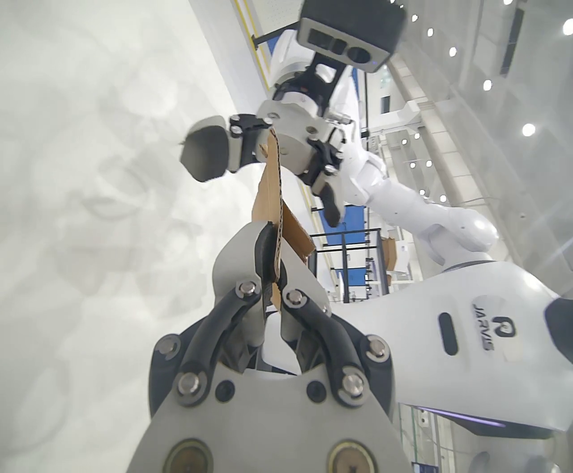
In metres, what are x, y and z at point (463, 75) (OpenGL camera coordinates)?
(3.712, 3.213, -3.797)

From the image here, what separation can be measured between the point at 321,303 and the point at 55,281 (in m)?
0.231

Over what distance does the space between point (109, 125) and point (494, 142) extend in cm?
547.7

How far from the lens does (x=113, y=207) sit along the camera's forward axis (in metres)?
0.234

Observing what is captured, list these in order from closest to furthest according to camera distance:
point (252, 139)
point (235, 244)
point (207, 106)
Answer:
point (235, 244) < point (252, 139) < point (207, 106)

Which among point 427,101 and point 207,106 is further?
point 427,101

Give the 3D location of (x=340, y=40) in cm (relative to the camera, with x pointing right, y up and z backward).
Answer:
(4.4, 13.1, -13.3)

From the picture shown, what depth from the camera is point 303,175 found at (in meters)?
0.220

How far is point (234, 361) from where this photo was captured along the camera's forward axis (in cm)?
8.0

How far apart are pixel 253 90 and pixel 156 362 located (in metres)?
2.674

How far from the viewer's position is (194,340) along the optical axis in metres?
0.070

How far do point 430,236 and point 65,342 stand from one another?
677 mm

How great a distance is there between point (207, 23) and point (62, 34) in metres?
1.965

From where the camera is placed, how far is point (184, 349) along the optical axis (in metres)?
0.072

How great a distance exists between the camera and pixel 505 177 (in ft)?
11.194

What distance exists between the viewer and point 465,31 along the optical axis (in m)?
3.396

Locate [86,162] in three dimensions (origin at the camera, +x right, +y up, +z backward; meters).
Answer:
(-0.192, 0.080, -0.209)

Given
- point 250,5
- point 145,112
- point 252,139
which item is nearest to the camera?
point 252,139

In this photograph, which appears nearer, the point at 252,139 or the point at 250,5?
the point at 252,139

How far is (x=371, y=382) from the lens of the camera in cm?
6.2

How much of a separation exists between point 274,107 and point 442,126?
6.332 m

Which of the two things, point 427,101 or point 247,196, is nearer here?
point 247,196

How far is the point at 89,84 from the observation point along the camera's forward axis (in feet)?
0.695
